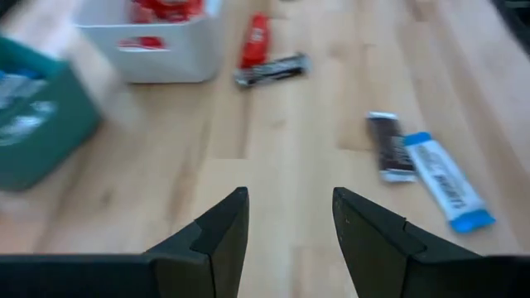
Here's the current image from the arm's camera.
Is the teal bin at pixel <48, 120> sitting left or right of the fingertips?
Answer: Left.
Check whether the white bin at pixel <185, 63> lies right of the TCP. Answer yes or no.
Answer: No.
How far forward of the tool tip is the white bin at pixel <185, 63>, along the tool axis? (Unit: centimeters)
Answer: 20.5 cm.
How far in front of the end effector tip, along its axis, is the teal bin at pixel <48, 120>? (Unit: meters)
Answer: 0.132 m.
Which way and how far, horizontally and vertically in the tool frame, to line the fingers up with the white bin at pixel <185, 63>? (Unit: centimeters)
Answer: Left 9.9 cm / up 4.6 cm.
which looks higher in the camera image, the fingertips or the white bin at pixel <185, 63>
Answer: The white bin at pixel <185, 63>.
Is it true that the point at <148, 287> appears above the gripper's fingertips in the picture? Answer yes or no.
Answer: No.
